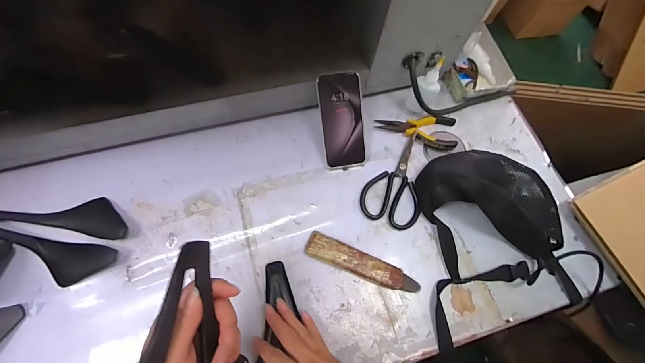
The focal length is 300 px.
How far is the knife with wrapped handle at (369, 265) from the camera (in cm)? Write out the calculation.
Edge pixels: (307, 241), (420, 290)
Real span across the view ≈ 19.7 cm
Span in the image = √((420 - 307)² + (290 - 241)²) = 123 px
Distance = focal length × real span / span in the image = 300 × 19.7 / 123 = 48.0 cm
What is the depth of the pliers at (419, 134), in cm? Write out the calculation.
Edge pixels: (374, 120), (455, 123)
Real span across the view ≈ 15.8 cm
Span in the image = √((455 - 374)² + (123 - 120)²) = 81 px
Distance = focal length × real span / span in the image = 300 × 15.8 / 81 = 58.5 cm
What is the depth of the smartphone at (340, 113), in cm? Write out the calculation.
Edge pixels: (335, 73), (346, 167)
Real span across the view ≈ 16.9 cm
Span in the image = √((346 - 335)² + (167 - 73)²) = 95 px
Distance = focal length × real span / span in the image = 300 × 16.9 / 95 = 53.4 cm
